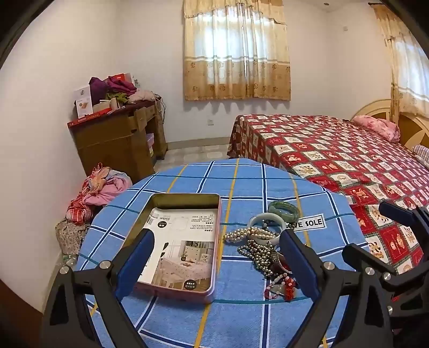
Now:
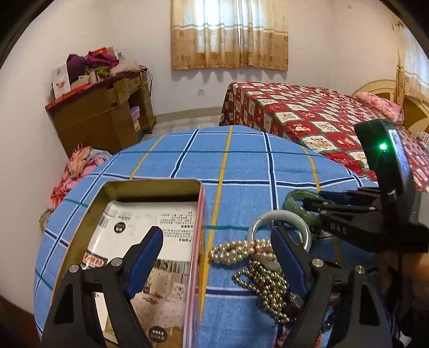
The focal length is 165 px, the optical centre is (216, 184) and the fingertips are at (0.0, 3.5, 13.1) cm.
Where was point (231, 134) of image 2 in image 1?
[238, 166]
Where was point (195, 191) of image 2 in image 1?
[215, 202]
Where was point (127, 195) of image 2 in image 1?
[167, 204]
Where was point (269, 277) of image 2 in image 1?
[259, 248]
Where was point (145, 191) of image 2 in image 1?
[180, 201]
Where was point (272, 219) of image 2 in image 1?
[262, 219]
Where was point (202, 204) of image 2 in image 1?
[220, 210]
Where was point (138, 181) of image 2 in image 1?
[177, 194]
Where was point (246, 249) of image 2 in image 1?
[245, 231]
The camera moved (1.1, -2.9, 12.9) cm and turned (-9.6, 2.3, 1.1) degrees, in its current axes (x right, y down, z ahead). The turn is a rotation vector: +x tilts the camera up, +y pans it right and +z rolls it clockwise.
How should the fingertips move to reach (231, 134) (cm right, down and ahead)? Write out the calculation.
In image 1: (238, 166)
Lens distortion: small
Without the rotation = (238, 166) rotated by (9.6, -2.3, -1.1) degrees = (231, 137)
Shift in y = 137 - 134 = 3 px, too small to triangulate
Depth by eye ≈ 35.0 cm
Right of the camera ≈ 3.3 cm
Down from the camera ≈ -11.0 cm
Offset = (right, down, depth) - fingertips = (3.3, -11.0, 35.0) - (0.0, 3.5, 13.1) = (3.3, -14.5, 21.9) cm
Is that point where the fingertips would close? no
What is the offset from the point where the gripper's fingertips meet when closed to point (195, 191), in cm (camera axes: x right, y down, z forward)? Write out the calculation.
In image 1: (215, 202)
Lens distortion: too large to triangulate
Depth by eye ≈ 20.5 cm
Right of the camera = (x - centre x) * depth / focal length = (195 - 216) * 20.5 / 165 = -2.6 cm
Down from the camera = (y - centre y) * depth / focal length = (191 - 184) * 20.5 / 165 = 0.9 cm
Offset = (right, down, depth) - fingertips = (-2.6, 0.9, 20.5) - (0.0, 3.5, 13.1) = (-2.6, -2.6, 7.4) cm
Is that point where the fingertips would close? no
